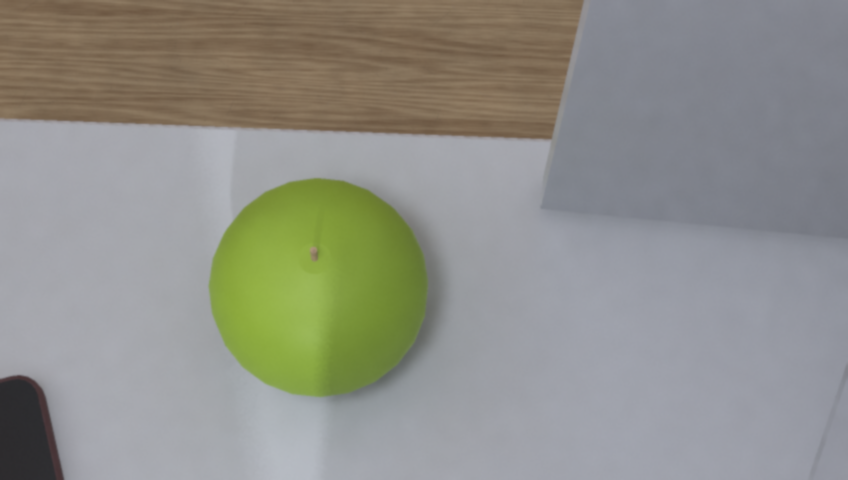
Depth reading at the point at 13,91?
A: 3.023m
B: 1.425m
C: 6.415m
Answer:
B
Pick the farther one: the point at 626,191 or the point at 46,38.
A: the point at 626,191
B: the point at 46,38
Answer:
B
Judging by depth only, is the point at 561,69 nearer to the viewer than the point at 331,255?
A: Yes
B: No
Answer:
B
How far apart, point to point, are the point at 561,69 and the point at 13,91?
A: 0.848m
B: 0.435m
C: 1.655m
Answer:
B
